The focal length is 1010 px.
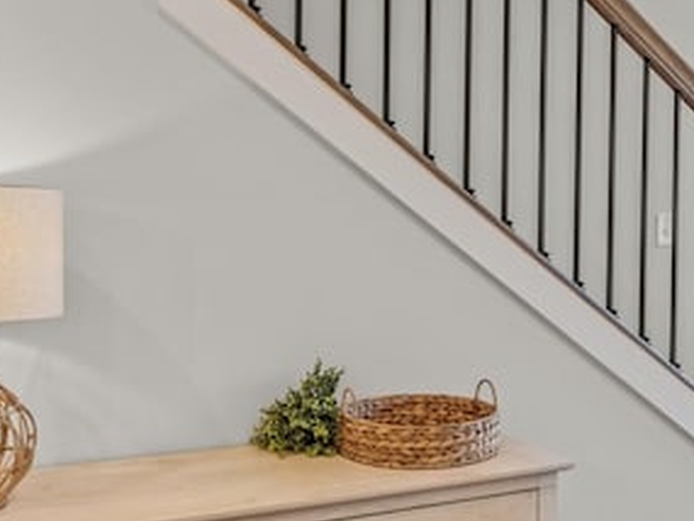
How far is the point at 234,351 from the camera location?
208 cm

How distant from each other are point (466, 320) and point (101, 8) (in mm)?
994

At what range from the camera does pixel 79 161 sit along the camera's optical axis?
1.96 meters

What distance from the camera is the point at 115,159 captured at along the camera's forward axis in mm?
1981

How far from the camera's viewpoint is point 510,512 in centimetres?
191

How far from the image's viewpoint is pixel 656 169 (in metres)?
3.71

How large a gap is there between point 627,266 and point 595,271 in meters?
0.14

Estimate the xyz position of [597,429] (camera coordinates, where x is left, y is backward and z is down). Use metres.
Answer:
(-0.60, -2.39, 0.41)

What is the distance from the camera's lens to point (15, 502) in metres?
1.73

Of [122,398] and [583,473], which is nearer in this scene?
[122,398]

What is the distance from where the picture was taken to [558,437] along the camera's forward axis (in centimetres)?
236

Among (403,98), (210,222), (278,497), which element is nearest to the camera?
(278,497)

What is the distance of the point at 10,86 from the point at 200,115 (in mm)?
341

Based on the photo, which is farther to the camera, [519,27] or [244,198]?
[519,27]

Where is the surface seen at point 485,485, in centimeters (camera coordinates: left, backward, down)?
(-26, -188, 42)

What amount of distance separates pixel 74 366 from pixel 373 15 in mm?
1664

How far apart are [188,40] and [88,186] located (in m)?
0.34

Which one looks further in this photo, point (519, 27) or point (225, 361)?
point (519, 27)

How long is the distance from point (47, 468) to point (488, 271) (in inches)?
38.6

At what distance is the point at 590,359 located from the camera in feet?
7.77

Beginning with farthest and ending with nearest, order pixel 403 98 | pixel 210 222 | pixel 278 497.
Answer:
1. pixel 403 98
2. pixel 210 222
3. pixel 278 497

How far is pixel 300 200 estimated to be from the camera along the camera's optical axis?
6.92 ft

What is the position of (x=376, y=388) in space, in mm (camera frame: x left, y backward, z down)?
(-67, -2198, 274)
